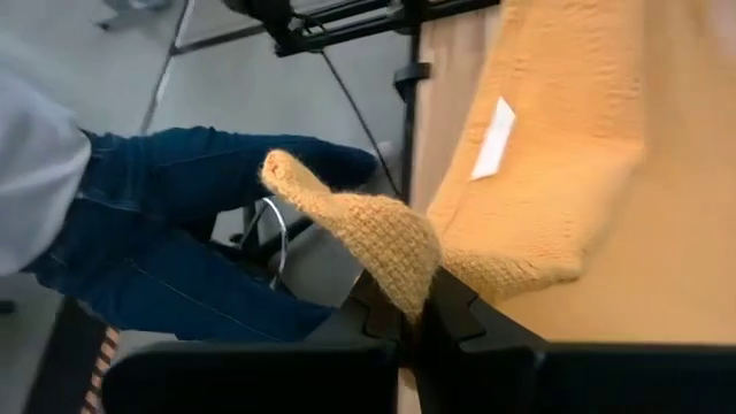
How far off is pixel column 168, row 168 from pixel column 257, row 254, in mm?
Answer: They're about 581 millimetres apart.
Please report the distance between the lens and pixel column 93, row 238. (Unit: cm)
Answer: Somewhere near 65.9 centimetres.
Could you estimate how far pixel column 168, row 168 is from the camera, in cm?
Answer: Looks like 76.2 centimetres.
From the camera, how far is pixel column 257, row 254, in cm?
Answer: Approximately 128.7 centimetres.
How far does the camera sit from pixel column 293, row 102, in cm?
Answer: It's 172.4 centimetres away.
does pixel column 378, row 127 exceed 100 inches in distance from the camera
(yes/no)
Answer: no
